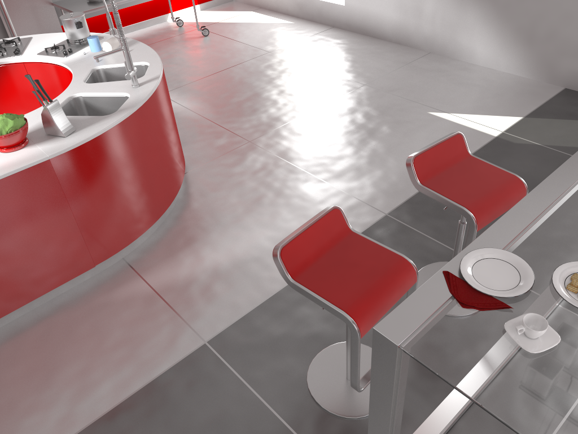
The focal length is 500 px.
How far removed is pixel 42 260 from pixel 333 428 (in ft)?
6.00

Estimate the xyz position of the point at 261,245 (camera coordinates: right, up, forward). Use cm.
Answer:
(-18, -19, 325)

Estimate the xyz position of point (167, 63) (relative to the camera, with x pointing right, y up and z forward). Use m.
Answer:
(-1.44, 1.82, 5.94)

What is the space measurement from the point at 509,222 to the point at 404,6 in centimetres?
456

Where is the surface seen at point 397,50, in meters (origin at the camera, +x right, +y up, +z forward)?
(1.24, 1.92, 5.75)

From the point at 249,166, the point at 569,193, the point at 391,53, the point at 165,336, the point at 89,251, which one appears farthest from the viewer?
the point at 391,53

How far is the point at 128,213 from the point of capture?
312 cm

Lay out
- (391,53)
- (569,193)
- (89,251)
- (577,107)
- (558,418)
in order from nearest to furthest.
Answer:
(558,418), (569,193), (89,251), (577,107), (391,53)

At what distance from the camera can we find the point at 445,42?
5422mm

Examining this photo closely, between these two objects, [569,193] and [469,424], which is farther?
[469,424]

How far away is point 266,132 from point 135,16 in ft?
12.4

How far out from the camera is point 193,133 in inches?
178

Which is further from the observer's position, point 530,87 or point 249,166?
point 530,87

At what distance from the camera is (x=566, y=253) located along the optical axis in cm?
160

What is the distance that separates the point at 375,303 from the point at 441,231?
5.05ft

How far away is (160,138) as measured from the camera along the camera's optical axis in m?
3.30

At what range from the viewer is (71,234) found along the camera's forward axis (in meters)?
2.87

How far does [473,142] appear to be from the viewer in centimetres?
406

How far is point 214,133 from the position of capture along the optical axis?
4491 mm

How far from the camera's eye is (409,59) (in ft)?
18.1

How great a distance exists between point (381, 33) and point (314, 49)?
0.83 metres

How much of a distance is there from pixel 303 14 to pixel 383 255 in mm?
5638

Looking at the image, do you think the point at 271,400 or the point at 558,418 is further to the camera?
the point at 271,400
